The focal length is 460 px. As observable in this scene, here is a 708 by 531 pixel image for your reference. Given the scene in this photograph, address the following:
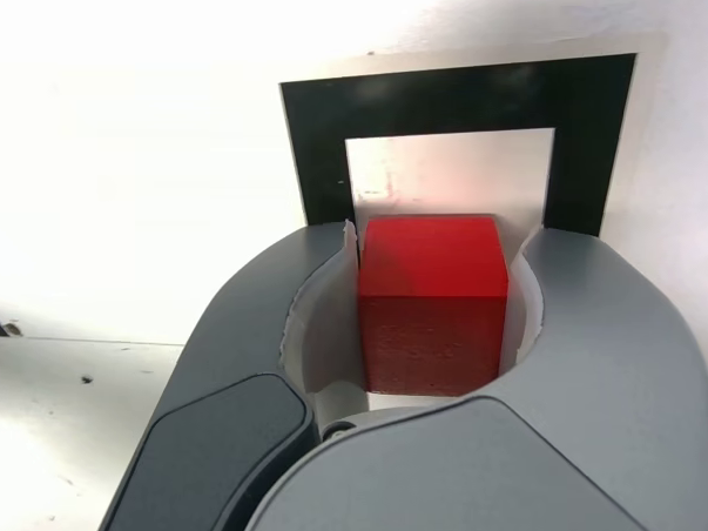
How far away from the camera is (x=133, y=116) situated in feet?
0.498

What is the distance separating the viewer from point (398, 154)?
14.3 cm

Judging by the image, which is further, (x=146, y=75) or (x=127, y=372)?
(x=127, y=372)

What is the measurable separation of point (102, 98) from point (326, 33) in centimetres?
7.9

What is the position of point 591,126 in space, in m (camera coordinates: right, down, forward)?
(0.067, -0.039, 0.129)

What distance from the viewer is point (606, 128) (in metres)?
0.128

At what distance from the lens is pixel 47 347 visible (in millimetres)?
232

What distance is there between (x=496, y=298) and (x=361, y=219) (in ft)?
0.194

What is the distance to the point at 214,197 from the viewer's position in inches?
6.46

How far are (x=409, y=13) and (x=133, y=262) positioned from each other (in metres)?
0.141

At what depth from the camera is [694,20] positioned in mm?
111

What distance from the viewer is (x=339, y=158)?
14.7 centimetres

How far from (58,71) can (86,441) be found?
0.742 ft

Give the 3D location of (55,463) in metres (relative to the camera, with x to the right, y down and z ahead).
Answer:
(-0.199, 0.132, 0.303)

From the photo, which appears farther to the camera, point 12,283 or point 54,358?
point 54,358

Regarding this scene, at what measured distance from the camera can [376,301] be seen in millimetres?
124

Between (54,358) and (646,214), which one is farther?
(54,358)

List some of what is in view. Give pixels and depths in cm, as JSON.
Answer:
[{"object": "red cube", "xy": [433, 302], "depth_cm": 12.1}]
